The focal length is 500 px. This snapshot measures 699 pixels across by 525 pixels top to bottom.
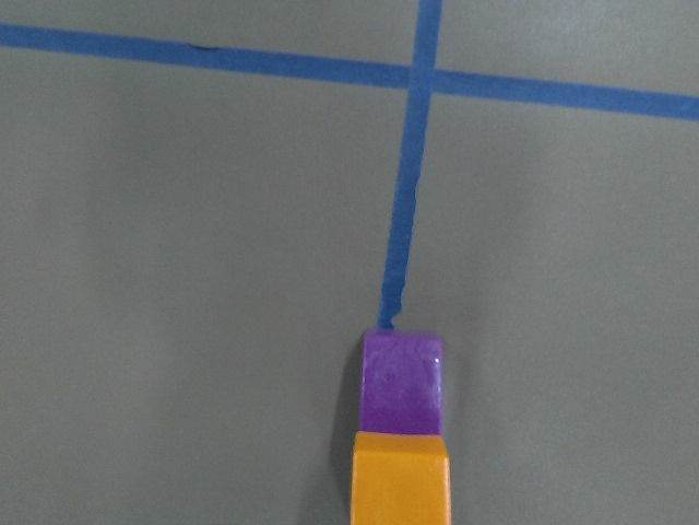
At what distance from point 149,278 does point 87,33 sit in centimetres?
11.3

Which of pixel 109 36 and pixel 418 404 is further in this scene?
pixel 109 36

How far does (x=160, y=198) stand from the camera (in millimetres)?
224

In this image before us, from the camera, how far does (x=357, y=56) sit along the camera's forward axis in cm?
21.7

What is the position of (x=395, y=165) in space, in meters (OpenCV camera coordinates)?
(0.019, -0.041, 0.218)

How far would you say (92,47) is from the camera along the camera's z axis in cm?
22.5

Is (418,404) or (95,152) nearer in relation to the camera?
(418,404)

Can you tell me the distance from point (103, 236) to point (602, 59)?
0.755ft

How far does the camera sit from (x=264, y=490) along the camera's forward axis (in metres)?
0.22

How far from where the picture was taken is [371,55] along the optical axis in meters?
0.22

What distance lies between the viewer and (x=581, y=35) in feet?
0.70

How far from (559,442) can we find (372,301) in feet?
0.33

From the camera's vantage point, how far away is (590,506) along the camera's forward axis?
218mm

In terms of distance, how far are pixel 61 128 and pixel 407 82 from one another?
155 millimetres

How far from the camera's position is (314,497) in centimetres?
22.2

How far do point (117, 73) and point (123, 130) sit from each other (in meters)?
0.03

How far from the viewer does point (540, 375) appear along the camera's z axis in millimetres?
217

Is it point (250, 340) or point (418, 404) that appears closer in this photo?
point (418, 404)

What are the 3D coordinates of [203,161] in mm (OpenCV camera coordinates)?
(-65, -44, 223)

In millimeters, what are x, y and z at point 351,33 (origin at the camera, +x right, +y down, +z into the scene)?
(0, -98, 218)

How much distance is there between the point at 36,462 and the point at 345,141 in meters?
0.20
